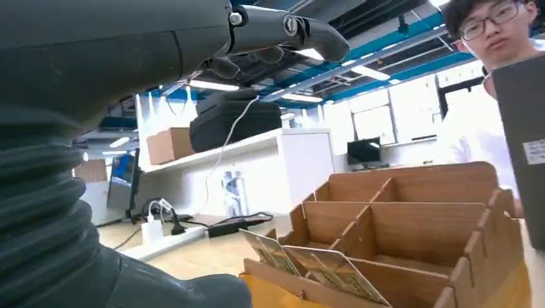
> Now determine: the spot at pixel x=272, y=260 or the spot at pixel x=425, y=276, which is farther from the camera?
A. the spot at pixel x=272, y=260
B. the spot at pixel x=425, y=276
A.
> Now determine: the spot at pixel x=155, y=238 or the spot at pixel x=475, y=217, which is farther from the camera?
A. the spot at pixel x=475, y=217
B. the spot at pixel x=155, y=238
B.
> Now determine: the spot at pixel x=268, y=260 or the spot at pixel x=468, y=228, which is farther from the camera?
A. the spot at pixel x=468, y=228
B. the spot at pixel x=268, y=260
B.
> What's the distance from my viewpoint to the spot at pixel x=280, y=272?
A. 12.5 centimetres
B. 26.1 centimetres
B.
